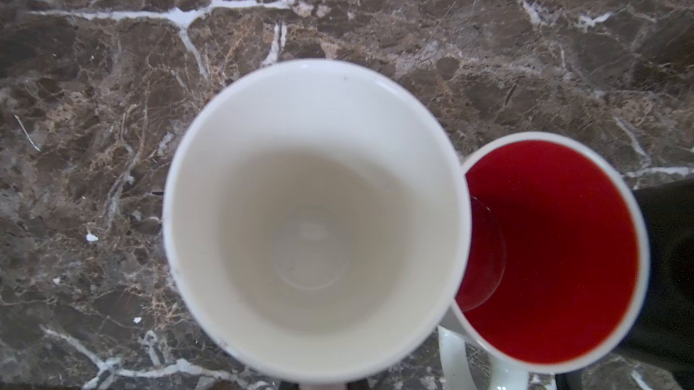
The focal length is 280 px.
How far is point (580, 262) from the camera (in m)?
0.13
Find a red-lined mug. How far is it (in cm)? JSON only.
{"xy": [550, 296], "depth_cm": 13.5}
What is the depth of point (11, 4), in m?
0.18
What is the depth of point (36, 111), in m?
0.18
